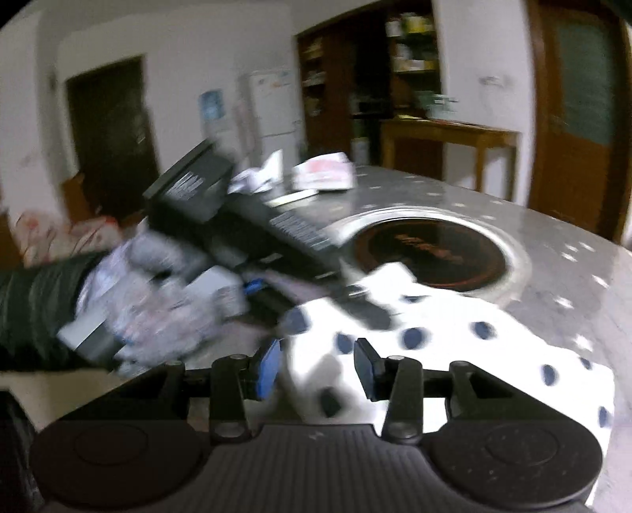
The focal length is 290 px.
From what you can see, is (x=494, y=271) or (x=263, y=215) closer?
(x=263, y=215)

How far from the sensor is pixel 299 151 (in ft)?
12.36

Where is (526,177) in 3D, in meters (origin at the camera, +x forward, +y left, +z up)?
(1.699, -1.593, 0.728)

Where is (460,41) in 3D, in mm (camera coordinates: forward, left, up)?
(1585, -1172, 1882)

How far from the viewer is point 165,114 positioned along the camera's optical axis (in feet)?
9.08

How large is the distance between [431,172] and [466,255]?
238.6 centimetres

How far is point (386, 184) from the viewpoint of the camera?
0.69m

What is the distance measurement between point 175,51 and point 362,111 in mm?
2446

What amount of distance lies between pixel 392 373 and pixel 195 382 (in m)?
0.07

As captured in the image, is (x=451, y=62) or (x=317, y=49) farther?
(x=317, y=49)

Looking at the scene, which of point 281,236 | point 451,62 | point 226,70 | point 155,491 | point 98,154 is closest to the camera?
point 155,491

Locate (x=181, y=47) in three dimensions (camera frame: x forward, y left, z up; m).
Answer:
(2.449, 1.614, 2.724)

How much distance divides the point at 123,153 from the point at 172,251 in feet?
11.87

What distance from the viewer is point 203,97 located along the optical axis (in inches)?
114.16

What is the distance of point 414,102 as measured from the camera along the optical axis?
2293 mm

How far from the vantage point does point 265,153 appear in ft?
10.77

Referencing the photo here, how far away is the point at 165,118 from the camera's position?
9.167 feet

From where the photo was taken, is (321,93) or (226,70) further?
(321,93)

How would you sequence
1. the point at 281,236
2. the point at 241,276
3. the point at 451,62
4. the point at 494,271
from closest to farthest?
the point at 281,236
the point at 241,276
the point at 494,271
the point at 451,62

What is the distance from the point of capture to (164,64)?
96.91 inches

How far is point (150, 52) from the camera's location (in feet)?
7.50

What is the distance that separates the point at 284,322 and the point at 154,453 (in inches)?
6.60
